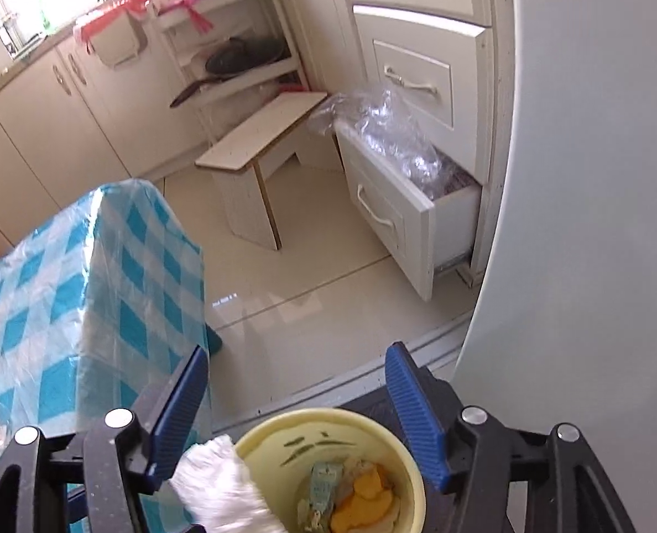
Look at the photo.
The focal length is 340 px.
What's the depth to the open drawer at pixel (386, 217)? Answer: 23.6 inches
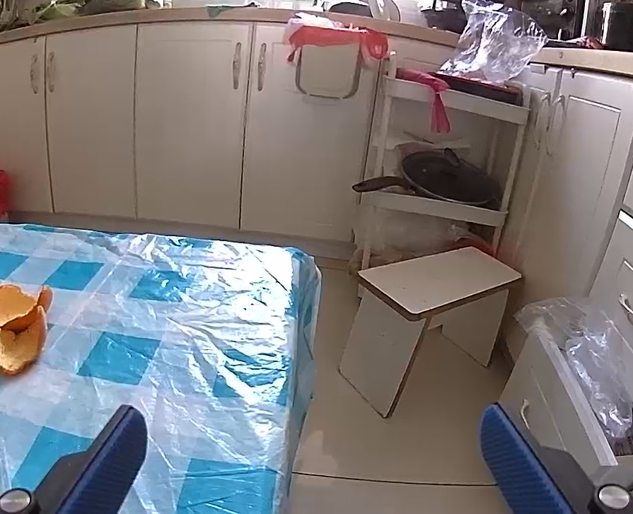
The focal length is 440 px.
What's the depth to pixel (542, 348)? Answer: 24.9 inches
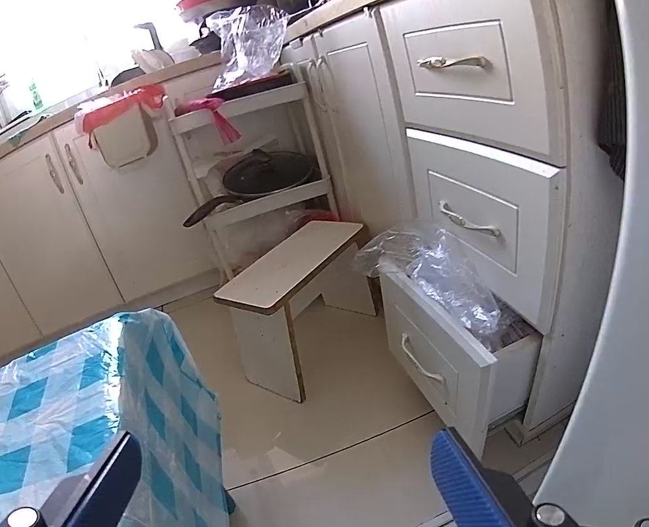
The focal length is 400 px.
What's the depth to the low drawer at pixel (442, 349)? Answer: 22.2 inches
